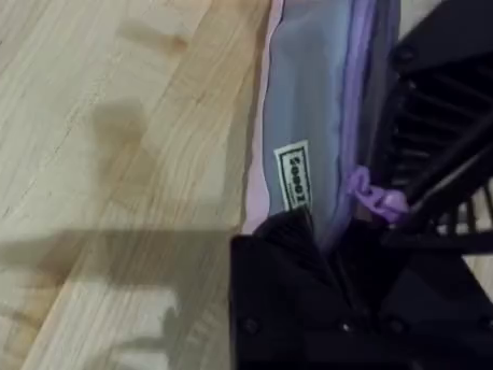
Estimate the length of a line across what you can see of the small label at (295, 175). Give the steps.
Actual size ≈ 1.5 cm
Edge pixels: (280, 178), (309, 173)
Apparent size = √((309 - 280)² + (178 - 173)²) = 29 px
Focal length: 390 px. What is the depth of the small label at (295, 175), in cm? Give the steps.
Distance from the camera = focal length × actual size / apparent size = 390 × 1.5 / 29 = 20.2 cm
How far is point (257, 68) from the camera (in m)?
0.281
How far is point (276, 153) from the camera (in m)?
0.215
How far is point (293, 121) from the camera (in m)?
0.211
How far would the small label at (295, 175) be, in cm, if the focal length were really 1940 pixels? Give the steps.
Distance from the camera = focal length × actual size / apparent size = 1940 × 1.5 / 29 = 100.3 cm
